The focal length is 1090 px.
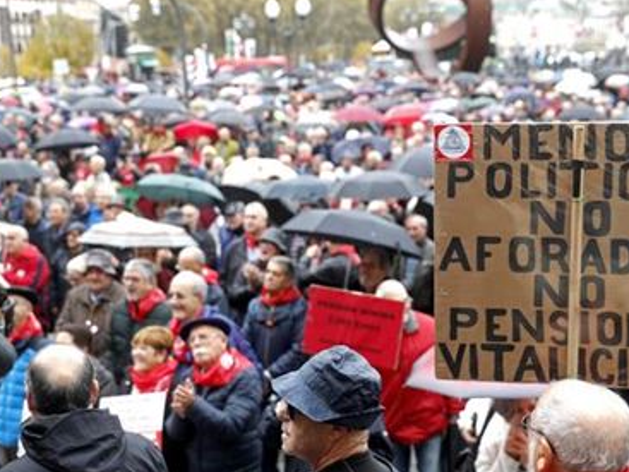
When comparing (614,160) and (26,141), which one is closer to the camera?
(614,160)

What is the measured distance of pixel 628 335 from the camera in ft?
11.8

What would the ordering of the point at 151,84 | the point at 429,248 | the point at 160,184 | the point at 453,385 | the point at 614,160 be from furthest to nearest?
1. the point at 151,84
2. the point at 160,184
3. the point at 429,248
4. the point at 453,385
5. the point at 614,160

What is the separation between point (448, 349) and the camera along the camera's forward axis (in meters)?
3.80

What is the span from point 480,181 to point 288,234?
5413mm

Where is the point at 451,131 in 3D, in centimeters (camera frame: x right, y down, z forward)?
(46, -35, 369)

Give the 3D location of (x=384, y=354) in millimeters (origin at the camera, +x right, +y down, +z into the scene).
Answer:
(368, 619, 5715)

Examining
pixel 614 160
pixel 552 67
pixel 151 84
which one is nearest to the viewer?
pixel 614 160

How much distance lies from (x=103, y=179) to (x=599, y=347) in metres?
9.39

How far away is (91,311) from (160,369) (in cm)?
175

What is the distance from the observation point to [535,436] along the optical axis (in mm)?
2896

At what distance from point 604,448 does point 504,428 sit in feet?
5.59

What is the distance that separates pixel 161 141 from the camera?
19655mm

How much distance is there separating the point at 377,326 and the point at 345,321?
176 mm

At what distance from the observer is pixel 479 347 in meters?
3.77

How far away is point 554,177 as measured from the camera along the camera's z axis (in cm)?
363

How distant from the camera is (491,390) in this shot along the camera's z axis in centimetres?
421

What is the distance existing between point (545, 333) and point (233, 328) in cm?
234

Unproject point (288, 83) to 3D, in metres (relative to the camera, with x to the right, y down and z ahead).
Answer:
(-0.96, -5.71, 40.97)

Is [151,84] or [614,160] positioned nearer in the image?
[614,160]

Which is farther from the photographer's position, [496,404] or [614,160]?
[496,404]

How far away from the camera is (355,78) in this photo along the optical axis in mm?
48290

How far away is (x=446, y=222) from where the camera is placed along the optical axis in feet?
12.2
